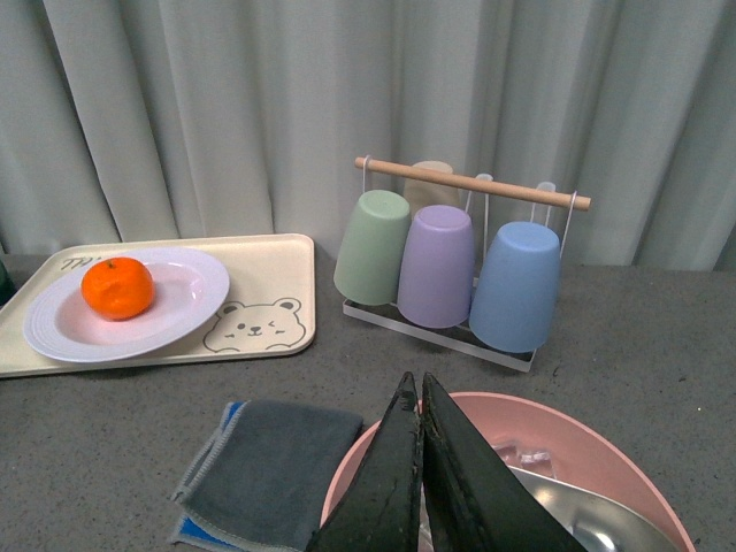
farther target (pixel [374, 442], pixel [161, 344]) = pixel [161, 344]
pixel [262, 162] vs pixel [490, 377] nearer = pixel [490, 377]
depth order pixel [439, 277] vs pixel [330, 276] - farther = pixel [330, 276]
3D dist pixel [161, 344] to pixel [262, 162] (meters) = 0.285
pixel [490, 377] ↔ pixel [307, 76] distance (meters) = 0.410
